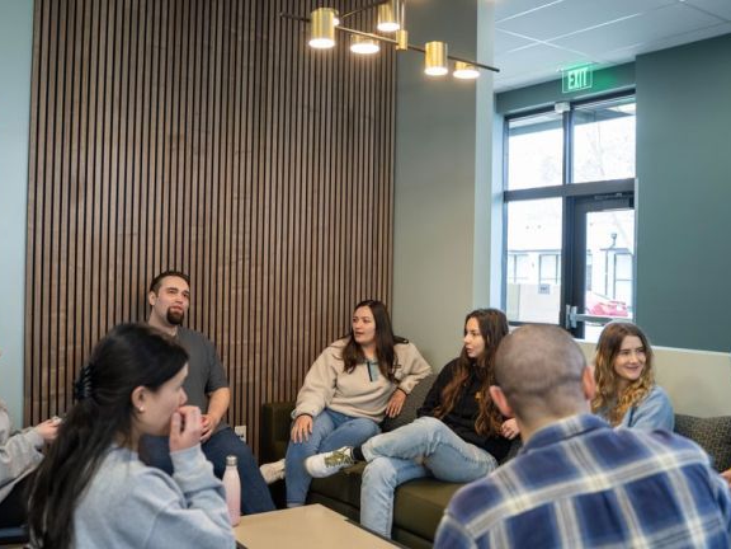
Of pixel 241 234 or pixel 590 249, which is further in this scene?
pixel 590 249

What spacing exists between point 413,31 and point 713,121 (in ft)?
9.39

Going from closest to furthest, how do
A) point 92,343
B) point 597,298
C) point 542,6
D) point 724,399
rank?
point 724,399 → point 92,343 → point 542,6 → point 597,298

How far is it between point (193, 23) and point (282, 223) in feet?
4.61

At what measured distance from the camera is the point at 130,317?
14.7 ft

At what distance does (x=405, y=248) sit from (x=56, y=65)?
2655 mm

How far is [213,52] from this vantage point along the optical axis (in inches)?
188

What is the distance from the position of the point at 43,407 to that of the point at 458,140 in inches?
123

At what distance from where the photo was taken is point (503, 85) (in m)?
8.30

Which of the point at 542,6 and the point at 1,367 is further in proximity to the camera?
the point at 542,6

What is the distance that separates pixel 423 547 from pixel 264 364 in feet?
6.01

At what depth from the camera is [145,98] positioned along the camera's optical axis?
14.9ft

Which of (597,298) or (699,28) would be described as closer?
(699,28)

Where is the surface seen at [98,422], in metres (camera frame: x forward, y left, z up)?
(1.75, 0.63, -0.35)

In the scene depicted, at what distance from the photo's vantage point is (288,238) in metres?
5.14

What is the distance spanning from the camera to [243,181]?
4.92 m

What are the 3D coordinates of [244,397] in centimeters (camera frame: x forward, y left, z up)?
(495, 81, -82)

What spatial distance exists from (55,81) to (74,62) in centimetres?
16

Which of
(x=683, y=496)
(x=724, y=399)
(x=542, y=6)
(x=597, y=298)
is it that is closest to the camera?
(x=683, y=496)

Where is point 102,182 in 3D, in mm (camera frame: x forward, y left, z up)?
(4411, 1574, 550)

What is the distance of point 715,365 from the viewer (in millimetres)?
3683

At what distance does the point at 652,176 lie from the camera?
6.88 meters

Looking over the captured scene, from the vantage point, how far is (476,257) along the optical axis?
16.4 feet
